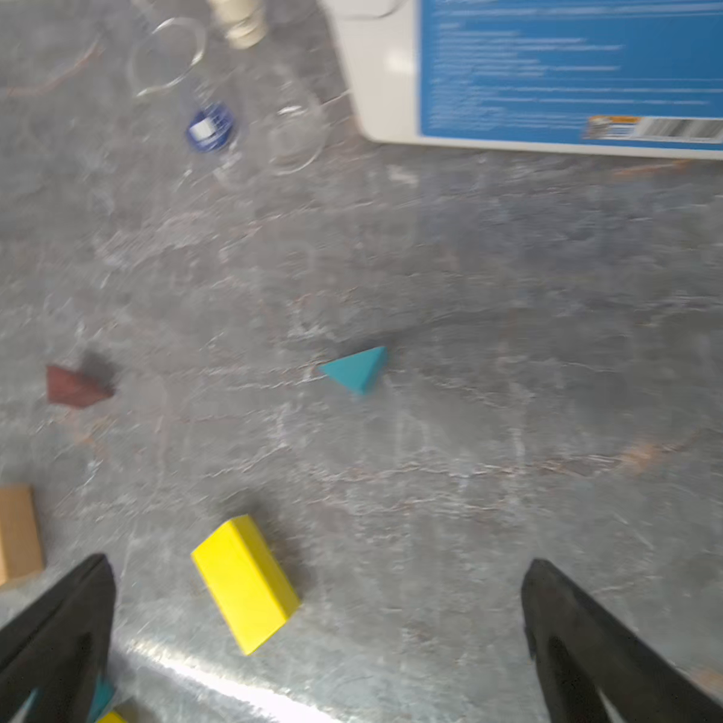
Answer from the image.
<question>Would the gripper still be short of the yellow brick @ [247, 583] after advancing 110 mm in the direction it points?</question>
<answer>no</answer>
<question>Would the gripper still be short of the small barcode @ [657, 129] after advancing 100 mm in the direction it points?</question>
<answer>yes</answer>
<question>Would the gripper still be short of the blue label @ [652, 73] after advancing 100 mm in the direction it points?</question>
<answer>yes</answer>
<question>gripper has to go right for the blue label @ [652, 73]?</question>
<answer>yes</answer>
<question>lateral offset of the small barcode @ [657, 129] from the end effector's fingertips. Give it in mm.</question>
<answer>Roughly 195 mm right.</answer>
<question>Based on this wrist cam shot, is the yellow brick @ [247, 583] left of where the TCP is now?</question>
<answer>yes</answer>
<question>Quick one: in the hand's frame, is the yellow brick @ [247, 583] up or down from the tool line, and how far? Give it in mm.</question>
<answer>It's 120 mm down in the gripper's frame.</answer>
